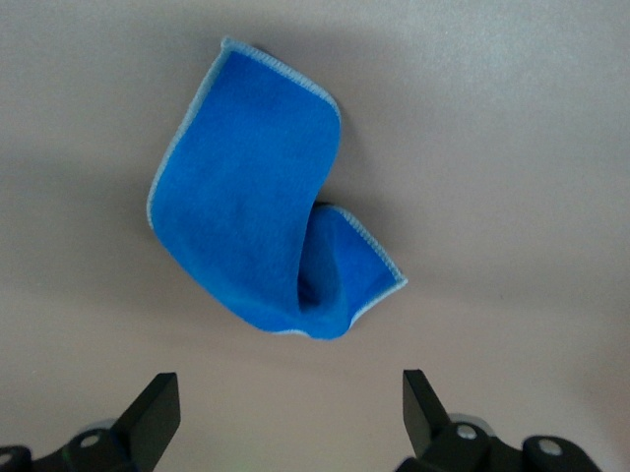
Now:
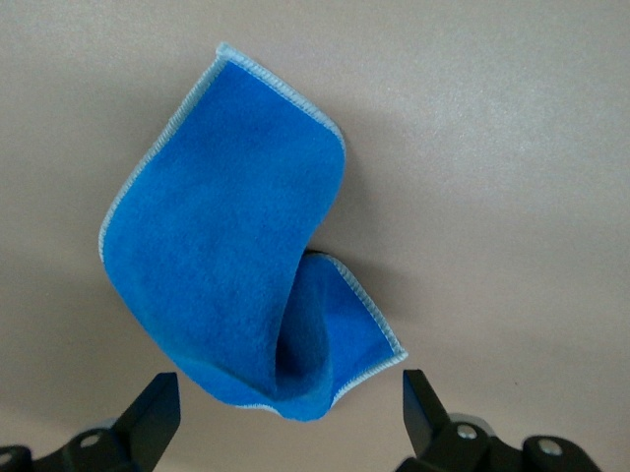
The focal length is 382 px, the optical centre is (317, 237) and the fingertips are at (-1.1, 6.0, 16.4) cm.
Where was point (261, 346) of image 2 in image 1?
[286, 284]
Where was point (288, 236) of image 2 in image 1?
[298, 198]
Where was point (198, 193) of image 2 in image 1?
[222, 166]
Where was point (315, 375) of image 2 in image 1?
[330, 302]
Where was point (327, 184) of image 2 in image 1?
[326, 150]
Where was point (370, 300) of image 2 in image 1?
[373, 239]
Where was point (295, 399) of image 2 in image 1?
[319, 322]
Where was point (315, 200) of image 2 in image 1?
[317, 165]
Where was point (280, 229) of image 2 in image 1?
[291, 192]
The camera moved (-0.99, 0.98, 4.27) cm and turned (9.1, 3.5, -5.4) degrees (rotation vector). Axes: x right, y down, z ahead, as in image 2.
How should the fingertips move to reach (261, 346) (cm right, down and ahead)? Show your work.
In image 1: (286, 284)
Lens distortion: small
With the camera's turn undone = (286, 284) rotated by (-9.1, -3.5, 5.4) degrees = (254, 343)
Parallax in x = 254 − 261 = -7 px, too small to triangulate
Depth ≈ 14.6 cm
Right of the camera = (x − centre x) × depth / focal length = (261 − 317) × 14.6 / 382 = -2.1 cm
Down from the camera = (y − centre y) × depth / focal length = (346 − 237) × 14.6 / 382 = 4.2 cm
Offset = (right, down, depth) − fingertips = (-2.1, 4.2, 14.6) − (-1.1, 6.0, 16.4) = (-1.0, -1.8, -1.8) cm
Between the fingers? no
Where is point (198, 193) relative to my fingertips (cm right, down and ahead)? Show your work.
In image 1: (222, 166)
Lens distortion: small
With the camera's turn undone = (222, 166) rotated by (-9.1, -3.5, 5.4) degrees = (203, 217)
Parallax in y = 217 − 193 = 24 px
Pixels from centre = 217 − 237 = -20 px
Depth = (focal length × move down − pixels from centre × move ahead) / parallax = (382 × 0.98 − (-20) × 4.27) / 24 = (374.36 − (-85.4)) / 24 = 459.76 / 24 = 19.2 cm
Right of the camera = (x − centre x) × depth / focal length = (198 − 317) × 19.2 / 382 = -6.0 cm
Down from the camera = (y − centre y) × depth / focal length = (193 − 237) × 19.2 / 382 = -2.2 cm
Offset = (right, down, depth) − fingertips = (-6.0, -2.2, 19.2) − (-1.1, 6.0, 16.4) = (-4.9, -8.2, 2.8) cm
Between the fingers? no
